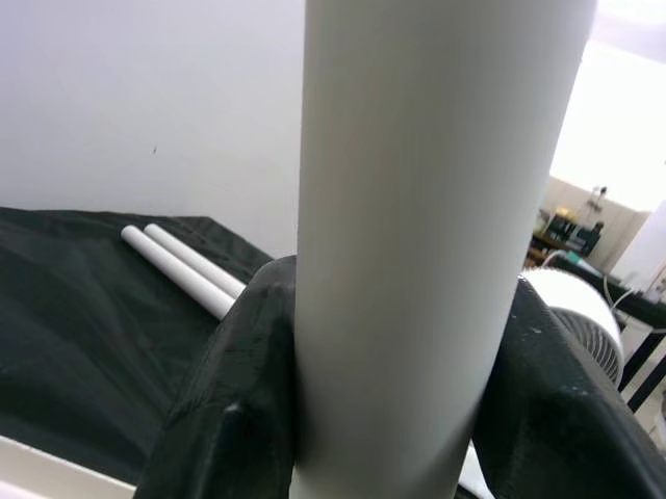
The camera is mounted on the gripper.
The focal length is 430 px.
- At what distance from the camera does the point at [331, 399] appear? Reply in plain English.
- Relative to the camera, the point at [331, 399] sits at a depth of 6.2 cm.
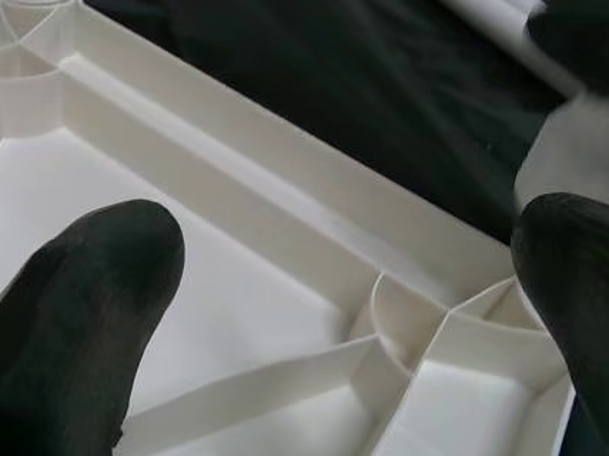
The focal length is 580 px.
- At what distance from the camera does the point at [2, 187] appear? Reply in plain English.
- Relative to the camera, the point at [2, 187] sits at a depth of 25.5 cm.
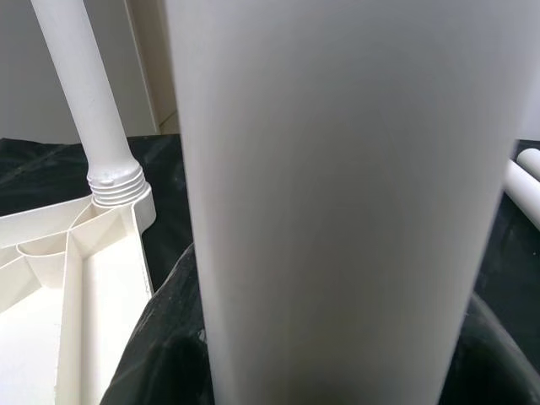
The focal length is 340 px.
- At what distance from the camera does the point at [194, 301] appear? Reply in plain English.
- Relative to the camera, the point at [194, 301] sits at a depth of 6.2 cm.
